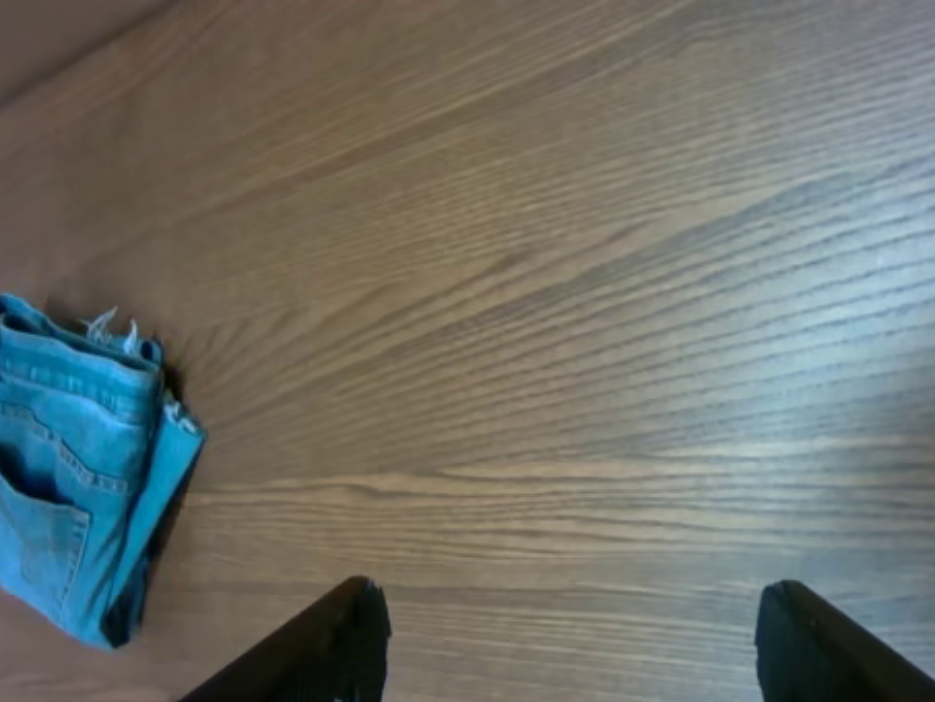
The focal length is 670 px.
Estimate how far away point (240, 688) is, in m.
0.06
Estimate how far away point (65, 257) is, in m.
0.59
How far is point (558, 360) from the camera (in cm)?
37.4
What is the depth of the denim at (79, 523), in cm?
53.0
